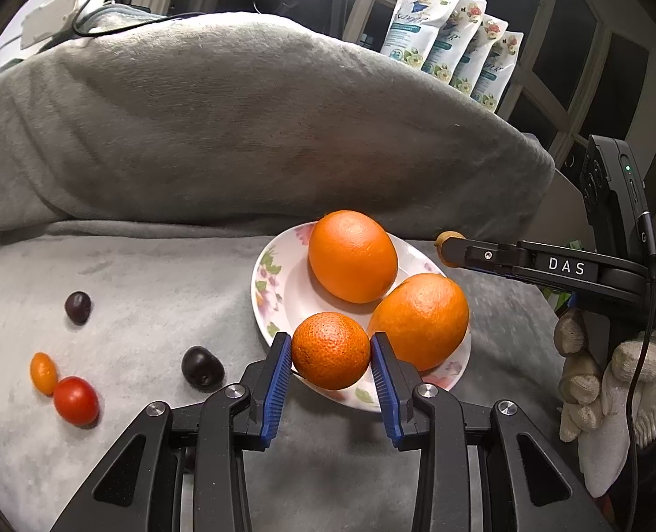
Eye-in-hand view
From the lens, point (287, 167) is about 21 centimeters away.
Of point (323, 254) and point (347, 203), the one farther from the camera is point (347, 203).
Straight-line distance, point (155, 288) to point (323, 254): 14 centimeters.
